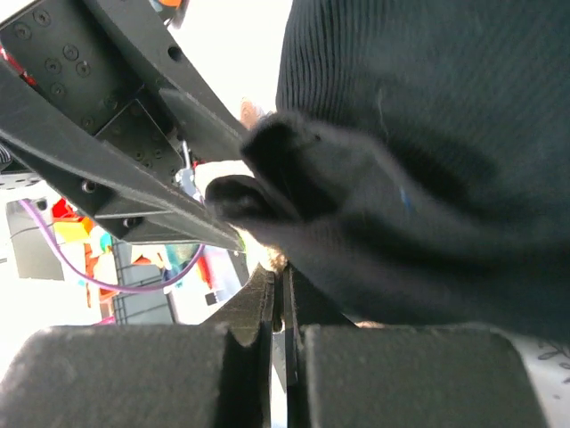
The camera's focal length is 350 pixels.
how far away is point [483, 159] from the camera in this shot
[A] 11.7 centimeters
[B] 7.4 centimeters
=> [B] 7.4 centimeters
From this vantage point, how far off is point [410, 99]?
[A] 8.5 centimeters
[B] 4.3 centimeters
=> [A] 8.5 centimeters
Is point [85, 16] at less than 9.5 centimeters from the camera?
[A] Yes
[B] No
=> [B] No
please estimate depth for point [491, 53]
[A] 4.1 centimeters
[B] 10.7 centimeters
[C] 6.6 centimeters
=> [C] 6.6 centimeters
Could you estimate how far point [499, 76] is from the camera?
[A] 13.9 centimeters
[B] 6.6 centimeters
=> [B] 6.6 centimeters
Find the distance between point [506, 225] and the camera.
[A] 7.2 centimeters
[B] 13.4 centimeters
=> [A] 7.2 centimeters
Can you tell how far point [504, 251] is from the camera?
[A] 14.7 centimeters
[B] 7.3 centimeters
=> [B] 7.3 centimeters
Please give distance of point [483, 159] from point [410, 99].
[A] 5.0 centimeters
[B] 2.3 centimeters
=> [B] 2.3 centimeters
